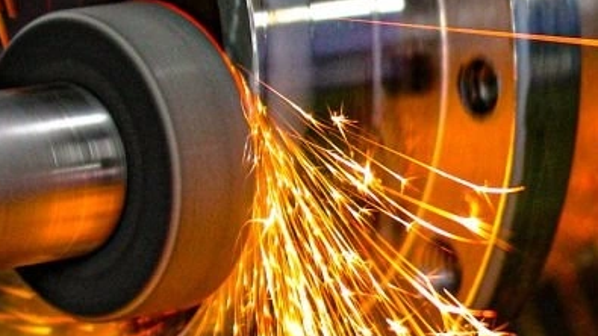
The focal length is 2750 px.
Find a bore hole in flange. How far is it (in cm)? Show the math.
Pixel: (479, 87)
Edge pixels: (476, 59), (480, 117)
Size in the image = √((480 − 476)² + (117 − 59)²) = 58 px
Actual size ≈ 1.2 cm
Distance = focal length × actual size ÷ size in the image = 2750 × 1.2 ÷ 58 = 56.9 cm
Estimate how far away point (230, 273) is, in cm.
55.3
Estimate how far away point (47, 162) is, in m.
0.54
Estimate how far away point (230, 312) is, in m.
0.55
